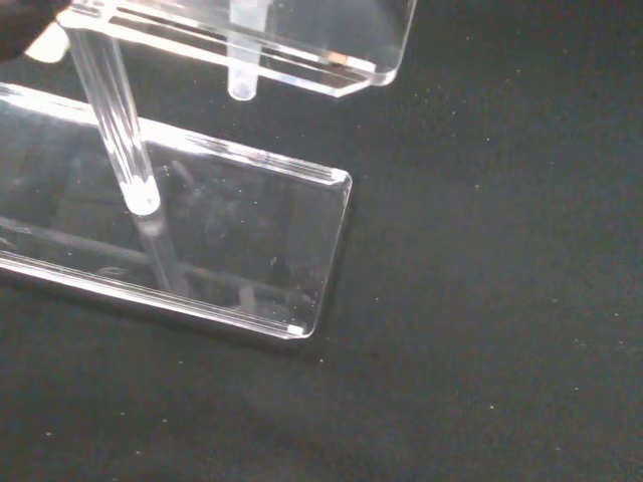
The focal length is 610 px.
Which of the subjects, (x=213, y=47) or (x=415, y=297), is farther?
(x=415, y=297)

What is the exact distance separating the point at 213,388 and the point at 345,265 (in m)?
0.088

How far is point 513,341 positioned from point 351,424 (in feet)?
0.302

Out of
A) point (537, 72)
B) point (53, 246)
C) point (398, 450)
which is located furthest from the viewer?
point (537, 72)

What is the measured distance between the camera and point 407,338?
300mm

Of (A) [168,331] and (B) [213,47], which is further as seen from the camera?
(A) [168,331]

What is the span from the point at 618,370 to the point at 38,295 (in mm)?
281

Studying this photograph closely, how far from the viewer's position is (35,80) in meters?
0.341

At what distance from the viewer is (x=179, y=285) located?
0.297m

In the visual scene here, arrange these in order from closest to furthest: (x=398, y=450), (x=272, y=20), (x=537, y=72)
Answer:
(x=272, y=20) < (x=398, y=450) < (x=537, y=72)

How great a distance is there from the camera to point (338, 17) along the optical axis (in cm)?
14.3

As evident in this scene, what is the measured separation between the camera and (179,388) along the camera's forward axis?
278mm

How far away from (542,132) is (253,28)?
0.268 metres

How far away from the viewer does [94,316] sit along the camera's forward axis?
289 mm

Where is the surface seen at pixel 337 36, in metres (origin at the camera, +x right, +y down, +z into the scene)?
(0.003, -0.047, 0.141)

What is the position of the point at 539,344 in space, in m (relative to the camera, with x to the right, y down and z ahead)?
(0.106, 0.051, 0.306)

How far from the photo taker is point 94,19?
144 millimetres

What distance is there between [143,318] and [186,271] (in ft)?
0.098

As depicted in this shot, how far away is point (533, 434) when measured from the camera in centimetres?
28.7

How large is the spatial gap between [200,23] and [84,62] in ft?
0.310

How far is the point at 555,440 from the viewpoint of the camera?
0.941 ft

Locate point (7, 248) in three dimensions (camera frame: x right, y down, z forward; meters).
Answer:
(-0.152, 0.003, 0.297)

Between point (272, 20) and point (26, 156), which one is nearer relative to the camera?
point (272, 20)
